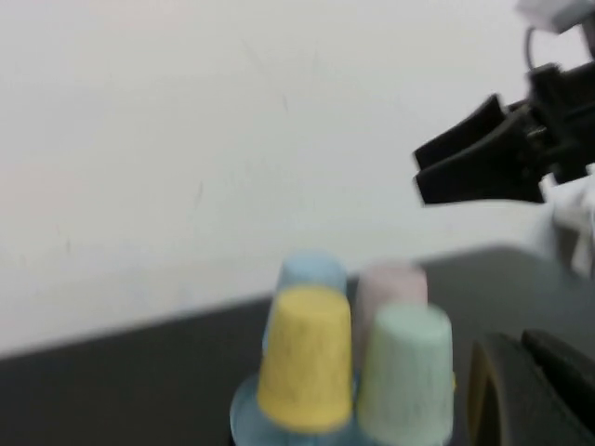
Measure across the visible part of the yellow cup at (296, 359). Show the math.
True size ≈ 6.1 cm
Edge pixels: (263, 359), (350, 359)
Apparent size = 350 - 263 = 87 px
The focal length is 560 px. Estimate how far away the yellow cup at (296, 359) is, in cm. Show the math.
Depth = focal length × true size / apparent size = 560 × 6.1 / 87 = 39.3 cm
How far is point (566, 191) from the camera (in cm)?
121.8
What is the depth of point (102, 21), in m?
0.51
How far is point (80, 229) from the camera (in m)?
0.56
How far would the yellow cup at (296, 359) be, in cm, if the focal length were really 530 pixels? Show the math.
Depth = focal length × true size / apparent size = 530 × 6.1 / 87 = 37.2 cm
